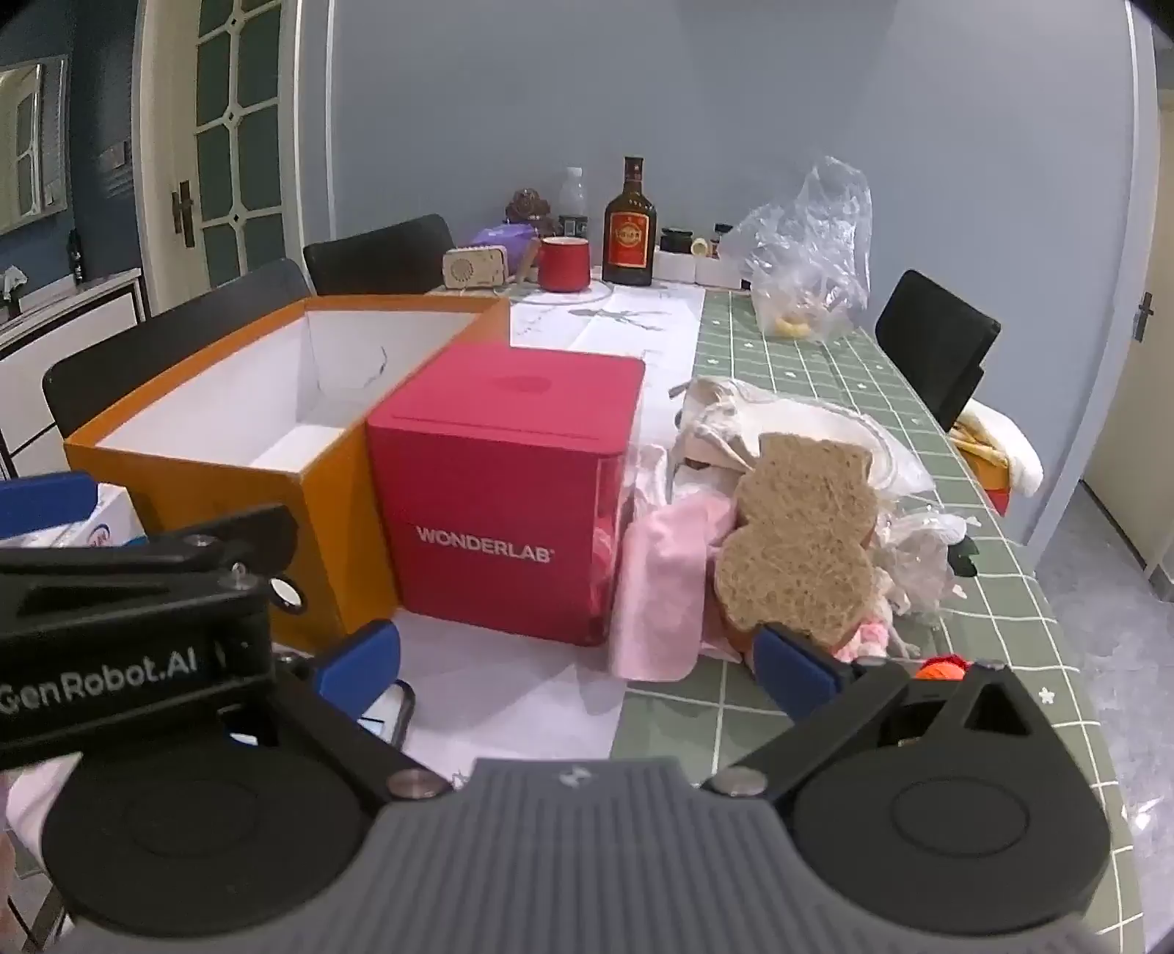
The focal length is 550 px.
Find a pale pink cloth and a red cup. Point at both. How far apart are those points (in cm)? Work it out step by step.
Pale pink cloth: pixel (658, 617), depth ≈ 25.9 cm
Red cup: pixel (564, 260), depth ≈ 87.0 cm
Difference across the image ≈ 45.7 cm
Depth difference = 87.0 - 25.9 = 61.1 cm
Straight-line distance = sqrt(difference across the image^2 + depth difference^2) = sqrt(45.7^2 + 61.1^2) = 76.3 cm
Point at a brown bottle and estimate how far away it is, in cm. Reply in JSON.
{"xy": [629, 220], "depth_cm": 91.3}
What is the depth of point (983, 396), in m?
1.060
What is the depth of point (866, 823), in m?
0.047
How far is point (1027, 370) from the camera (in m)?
0.985
